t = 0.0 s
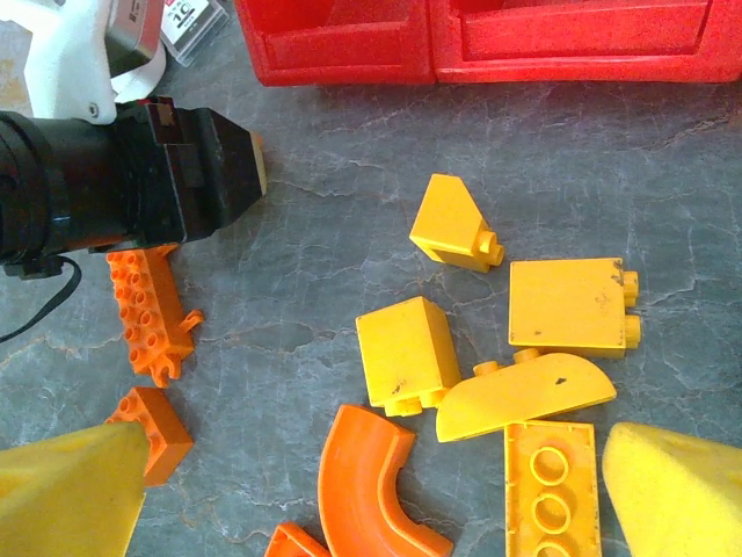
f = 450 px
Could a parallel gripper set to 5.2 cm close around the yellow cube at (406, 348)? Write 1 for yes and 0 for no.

1

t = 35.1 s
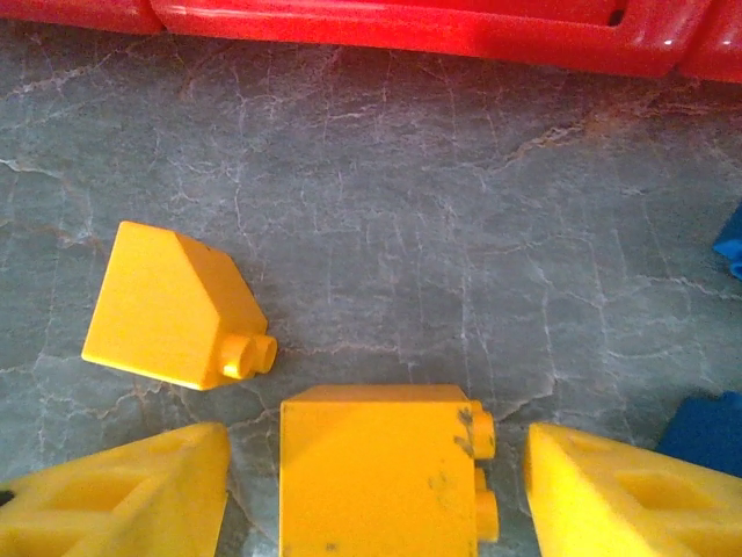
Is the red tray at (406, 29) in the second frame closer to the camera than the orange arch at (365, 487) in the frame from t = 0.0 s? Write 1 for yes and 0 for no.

1

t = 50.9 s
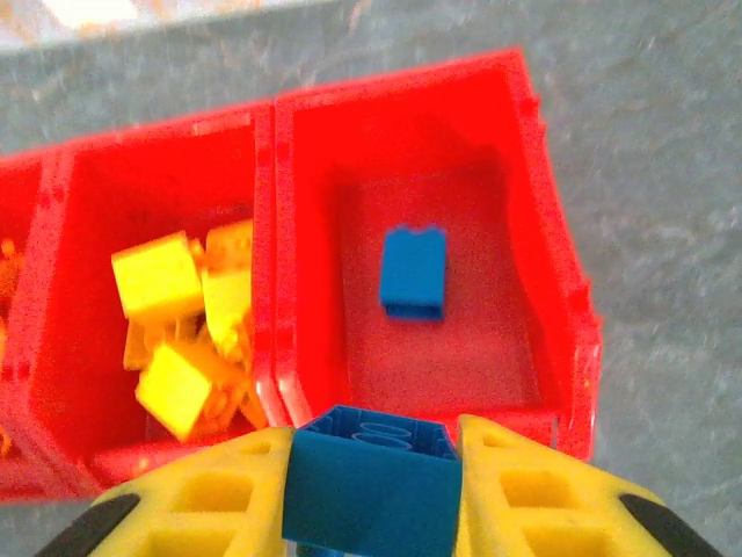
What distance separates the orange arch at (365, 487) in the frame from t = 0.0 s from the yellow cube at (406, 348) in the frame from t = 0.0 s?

~6.3 cm

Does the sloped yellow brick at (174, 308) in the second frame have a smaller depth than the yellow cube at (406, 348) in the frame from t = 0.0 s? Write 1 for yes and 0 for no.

1

